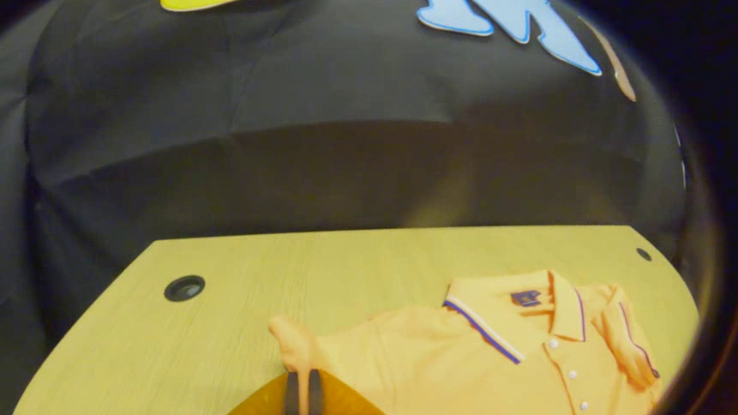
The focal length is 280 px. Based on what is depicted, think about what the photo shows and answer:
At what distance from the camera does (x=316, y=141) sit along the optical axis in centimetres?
35.7

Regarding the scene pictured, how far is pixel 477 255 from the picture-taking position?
350 millimetres

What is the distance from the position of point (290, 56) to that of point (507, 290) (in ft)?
1.376

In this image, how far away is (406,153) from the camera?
0.374 m

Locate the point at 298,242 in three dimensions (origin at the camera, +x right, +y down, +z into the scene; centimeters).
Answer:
(-9.7, 5.4, 36.6)

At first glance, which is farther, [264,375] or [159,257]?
[159,257]

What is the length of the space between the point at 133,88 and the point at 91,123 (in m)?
0.126

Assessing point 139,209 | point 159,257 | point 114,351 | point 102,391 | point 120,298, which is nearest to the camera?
point 102,391

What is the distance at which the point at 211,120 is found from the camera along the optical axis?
12.95 inches

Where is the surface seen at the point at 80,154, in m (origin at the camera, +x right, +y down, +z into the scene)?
(-0.528, -0.161, 0.298)

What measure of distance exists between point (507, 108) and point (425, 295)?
13.01 inches

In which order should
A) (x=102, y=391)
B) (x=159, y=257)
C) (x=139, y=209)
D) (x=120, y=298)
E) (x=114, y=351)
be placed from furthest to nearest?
(x=139, y=209), (x=159, y=257), (x=120, y=298), (x=114, y=351), (x=102, y=391)

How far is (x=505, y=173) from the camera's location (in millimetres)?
397

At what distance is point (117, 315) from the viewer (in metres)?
0.184

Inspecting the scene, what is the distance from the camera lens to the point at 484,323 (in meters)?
0.218

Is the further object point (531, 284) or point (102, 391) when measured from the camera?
point (531, 284)

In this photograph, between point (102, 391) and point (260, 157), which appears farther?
point (260, 157)

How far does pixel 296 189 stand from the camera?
0.380 metres

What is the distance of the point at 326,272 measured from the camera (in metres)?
0.301

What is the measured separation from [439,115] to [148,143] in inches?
17.22

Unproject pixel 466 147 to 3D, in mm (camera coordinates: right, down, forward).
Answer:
(145, -103, 376)

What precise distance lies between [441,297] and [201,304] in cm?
25.3

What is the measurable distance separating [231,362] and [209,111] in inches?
14.31
